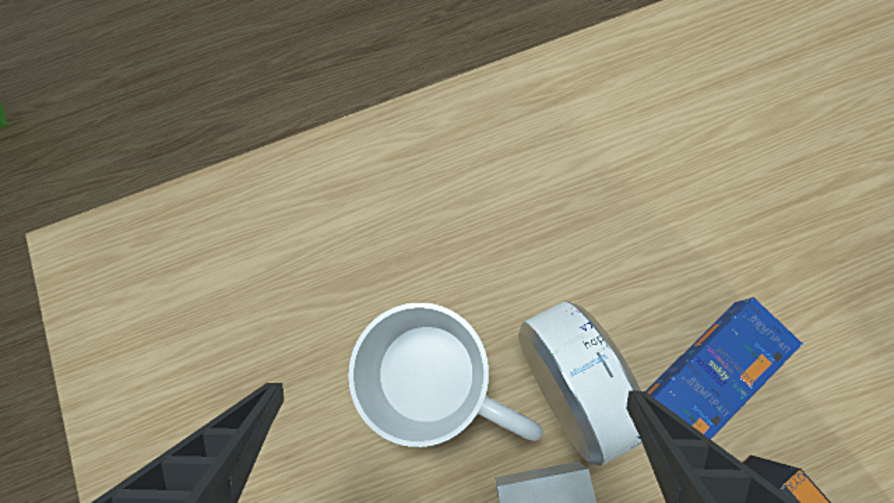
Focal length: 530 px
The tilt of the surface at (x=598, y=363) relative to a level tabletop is 10 degrees.
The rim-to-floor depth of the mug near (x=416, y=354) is 2.4 inches.
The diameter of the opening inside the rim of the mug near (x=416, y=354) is 2.7 inches.
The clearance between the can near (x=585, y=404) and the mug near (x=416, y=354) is 0.5 inches.
